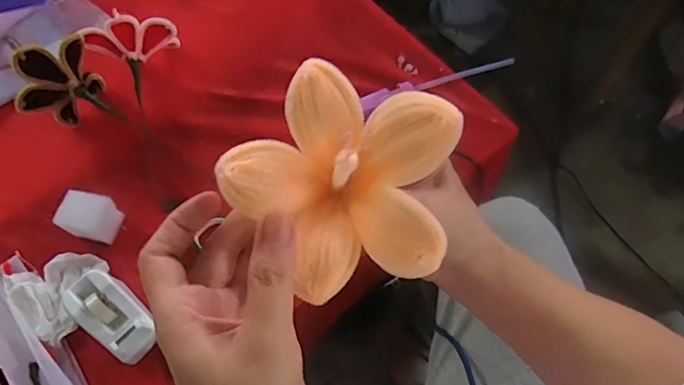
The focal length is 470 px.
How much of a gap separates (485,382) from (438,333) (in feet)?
0.266

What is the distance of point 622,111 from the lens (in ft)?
3.999

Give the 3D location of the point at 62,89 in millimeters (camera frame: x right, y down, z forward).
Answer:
(-336, -123, 574)

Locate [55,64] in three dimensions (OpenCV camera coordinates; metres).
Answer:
(-0.338, -0.151, 0.564)

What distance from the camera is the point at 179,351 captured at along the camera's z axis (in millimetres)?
210

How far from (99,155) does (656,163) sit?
1.199 meters

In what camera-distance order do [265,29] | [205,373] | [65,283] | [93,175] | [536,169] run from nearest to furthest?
[205,373] < [65,283] < [93,175] < [265,29] < [536,169]

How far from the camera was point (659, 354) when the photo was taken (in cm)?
31.5

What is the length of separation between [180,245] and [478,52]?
1301 millimetres

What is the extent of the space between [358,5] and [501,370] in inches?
20.94

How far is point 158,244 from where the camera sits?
0.239 metres

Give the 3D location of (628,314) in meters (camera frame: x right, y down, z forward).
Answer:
(0.207, 0.088, 0.334)

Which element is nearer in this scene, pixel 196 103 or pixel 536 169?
pixel 196 103

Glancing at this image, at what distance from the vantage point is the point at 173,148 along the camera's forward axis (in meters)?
0.606

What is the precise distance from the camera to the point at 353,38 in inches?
27.07

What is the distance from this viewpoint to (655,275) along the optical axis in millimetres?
1025

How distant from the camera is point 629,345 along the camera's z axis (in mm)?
313

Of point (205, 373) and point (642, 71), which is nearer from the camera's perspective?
point (205, 373)

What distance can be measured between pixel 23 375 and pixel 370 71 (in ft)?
1.810

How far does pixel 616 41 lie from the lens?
124.9 centimetres

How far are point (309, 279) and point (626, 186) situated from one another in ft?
3.720

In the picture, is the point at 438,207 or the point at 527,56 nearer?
the point at 438,207

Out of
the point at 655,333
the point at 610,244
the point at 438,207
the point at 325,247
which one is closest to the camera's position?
the point at 325,247
